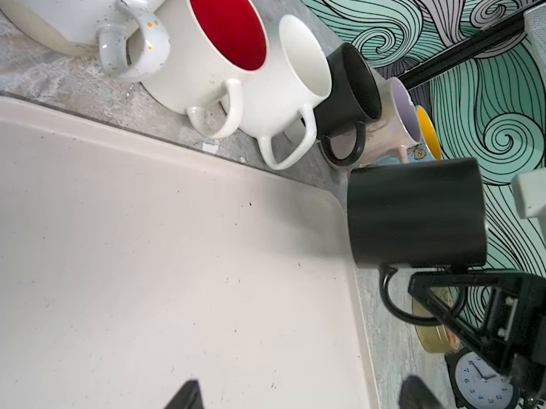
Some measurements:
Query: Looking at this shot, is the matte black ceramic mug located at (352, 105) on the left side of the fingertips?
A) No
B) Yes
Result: A
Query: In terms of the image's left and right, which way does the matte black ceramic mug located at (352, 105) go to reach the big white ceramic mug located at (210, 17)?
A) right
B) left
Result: B
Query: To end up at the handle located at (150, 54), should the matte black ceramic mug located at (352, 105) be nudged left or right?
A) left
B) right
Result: A
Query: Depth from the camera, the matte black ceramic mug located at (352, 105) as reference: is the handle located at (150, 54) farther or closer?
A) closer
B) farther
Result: A
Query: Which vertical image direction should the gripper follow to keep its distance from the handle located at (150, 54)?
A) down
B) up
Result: A
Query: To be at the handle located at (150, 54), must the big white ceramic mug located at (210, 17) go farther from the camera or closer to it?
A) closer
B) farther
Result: A
